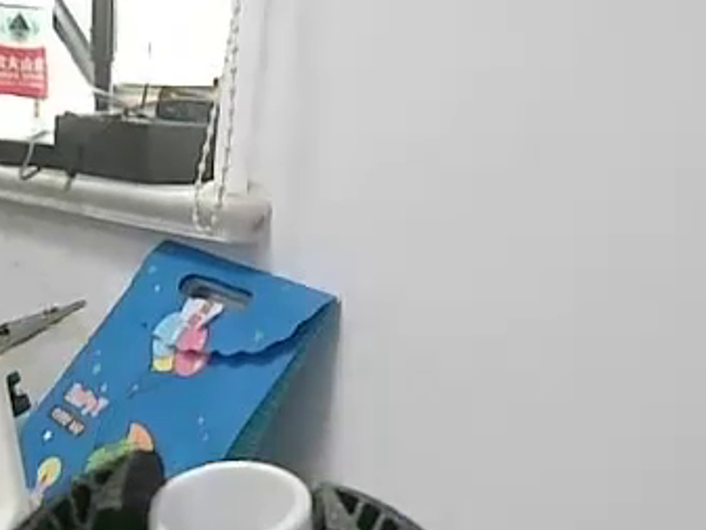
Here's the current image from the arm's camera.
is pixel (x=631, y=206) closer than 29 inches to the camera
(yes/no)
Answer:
yes
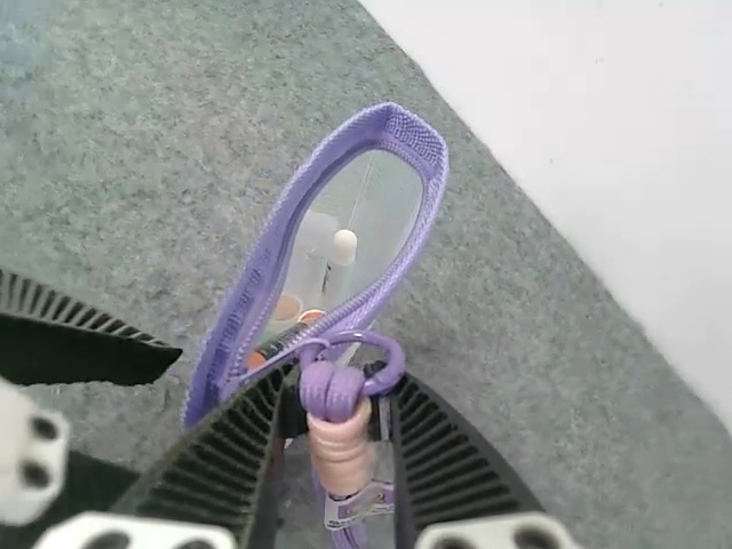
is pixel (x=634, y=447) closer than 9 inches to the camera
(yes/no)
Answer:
no
